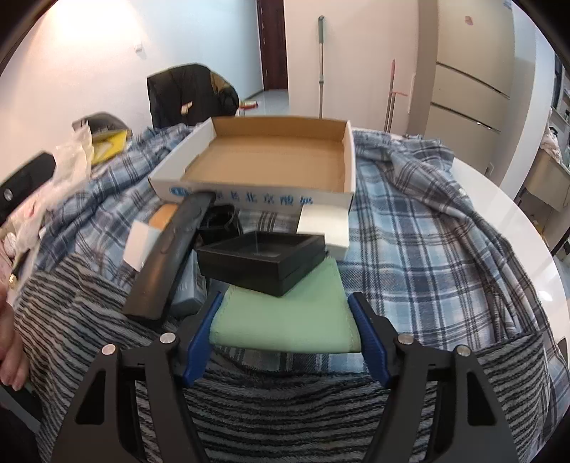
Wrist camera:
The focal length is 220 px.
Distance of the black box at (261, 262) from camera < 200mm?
yes
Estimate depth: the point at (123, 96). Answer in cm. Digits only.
116.8
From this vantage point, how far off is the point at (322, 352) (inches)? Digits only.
3.4
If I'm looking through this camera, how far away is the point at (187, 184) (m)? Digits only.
0.224
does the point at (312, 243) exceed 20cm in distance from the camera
no
